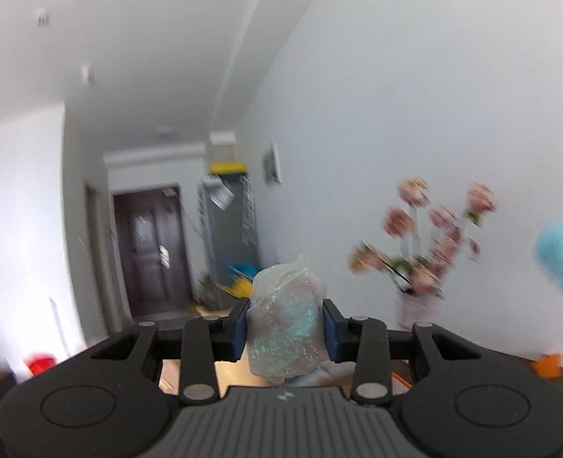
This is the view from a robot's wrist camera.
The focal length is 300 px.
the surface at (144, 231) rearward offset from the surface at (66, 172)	213 centimeters.
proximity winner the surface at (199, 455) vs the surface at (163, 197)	The surface at (199, 455).
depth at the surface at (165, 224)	458 centimeters.
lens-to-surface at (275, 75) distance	222 centimeters.
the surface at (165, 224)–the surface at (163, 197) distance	46 centimeters.
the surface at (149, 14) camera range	142 centimeters.
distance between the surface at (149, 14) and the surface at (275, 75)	115 centimeters.
